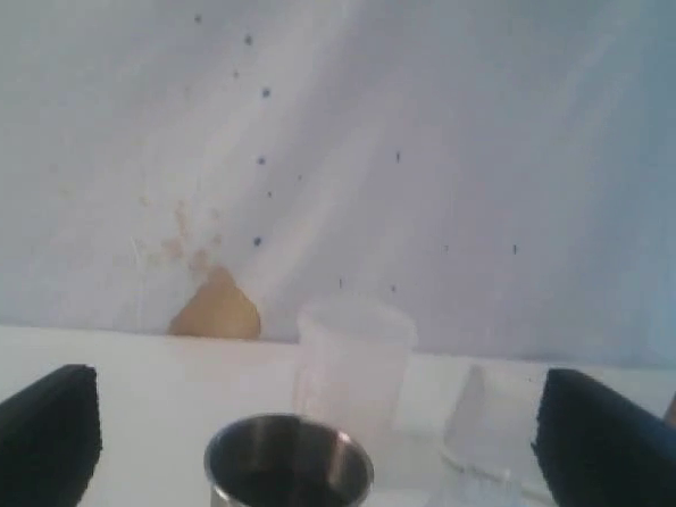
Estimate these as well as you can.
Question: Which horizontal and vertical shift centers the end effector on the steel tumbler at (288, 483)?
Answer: 1.5 cm left; 17.0 cm down

